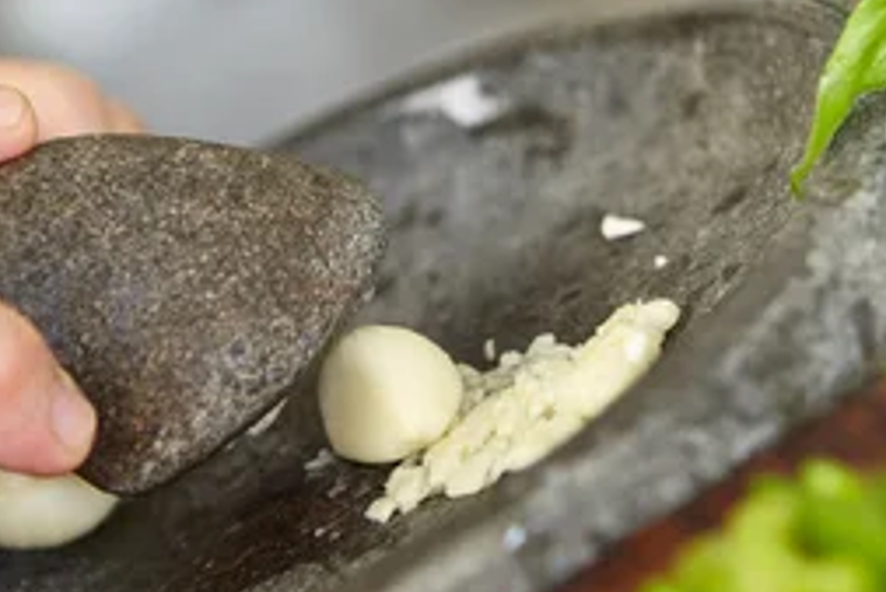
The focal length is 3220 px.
Q1. What is the depth value of the peeled garlic clove located at x=386, y=394, in mm?
A1. 546 mm

Q2. Checking: how far is the stone pestle located at x=134, y=292 from my camera right now, in mm?
A2. 537 mm

Q3. Could you estimate how far pixel x=96, y=537 is from the camera, in mm?
A3. 579 mm

